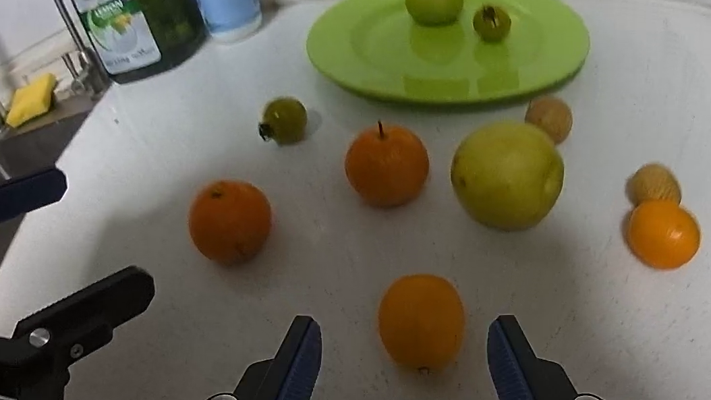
> In comparison to the large yellow-green fruit at (506,177), how is the green plate at (539,65) placed relative to the camera: closer or farther?
farther
> Taking the green plate at (539,65) as the starting point, is the smaller orange at (421,321) up or down in the frame?
down
> is the smaller orange at (421,321) down or up from the large yellow-green fruit at (506,177) in the frame
down
> To get to the green plate at (539,65) in this view, which way must the smaller orange at (421,321) slide, left or right?
right
> When the green plate at (539,65) is moved over to the smaller orange at (421,321), does it end up farther from the camera or closer to it?
closer
> With the gripper camera view in mind, would the large yellow-green fruit at (506,177) be narrower than 9.8 cm? Write 1 for yes and 0 for no.
1
> Keeping the camera still, which direction would the large yellow-green fruit at (506,177) have to move to be centred left-to-right in the image? Answer left or right.
left
